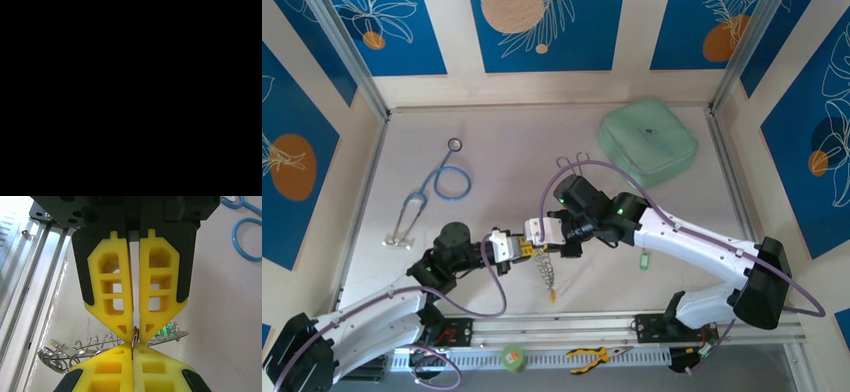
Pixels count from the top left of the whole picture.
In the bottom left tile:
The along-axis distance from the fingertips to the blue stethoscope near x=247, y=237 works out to 0.332 meters.
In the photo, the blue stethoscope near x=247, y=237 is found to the right of the gripper.
